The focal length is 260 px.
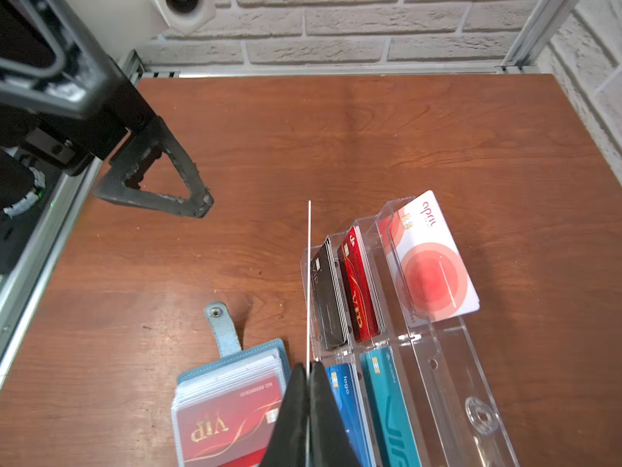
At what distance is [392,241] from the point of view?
8.92 inches

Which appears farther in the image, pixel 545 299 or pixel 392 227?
pixel 545 299

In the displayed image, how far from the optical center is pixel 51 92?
0.075m

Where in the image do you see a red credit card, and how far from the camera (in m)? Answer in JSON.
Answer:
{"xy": [224, 428], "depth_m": 0.215}

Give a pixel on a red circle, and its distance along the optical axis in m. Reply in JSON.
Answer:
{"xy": [430, 267], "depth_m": 0.199}

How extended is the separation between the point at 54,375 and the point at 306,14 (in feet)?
1.869

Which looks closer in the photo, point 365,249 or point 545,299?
point 365,249

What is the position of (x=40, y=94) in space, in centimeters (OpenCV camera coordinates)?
(-7.9, -3.8, 7.4)

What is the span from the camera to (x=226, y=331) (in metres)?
0.262

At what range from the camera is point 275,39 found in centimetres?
47.1

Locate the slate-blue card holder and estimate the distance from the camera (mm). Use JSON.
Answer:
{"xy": [233, 357], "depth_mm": 256}

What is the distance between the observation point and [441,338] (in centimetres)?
18.8

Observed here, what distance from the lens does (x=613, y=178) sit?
35.0cm

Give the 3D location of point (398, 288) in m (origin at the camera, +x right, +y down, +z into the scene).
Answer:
(0.071, 0.042, 0.216)

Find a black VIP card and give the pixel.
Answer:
(309, 283)

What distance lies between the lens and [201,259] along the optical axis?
308 mm

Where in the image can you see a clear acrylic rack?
(454,364)

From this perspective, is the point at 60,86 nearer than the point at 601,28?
Yes

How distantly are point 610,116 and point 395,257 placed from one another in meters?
0.410

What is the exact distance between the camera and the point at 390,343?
0.199 m

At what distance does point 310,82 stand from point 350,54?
128mm

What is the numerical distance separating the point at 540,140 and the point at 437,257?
1.090 ft
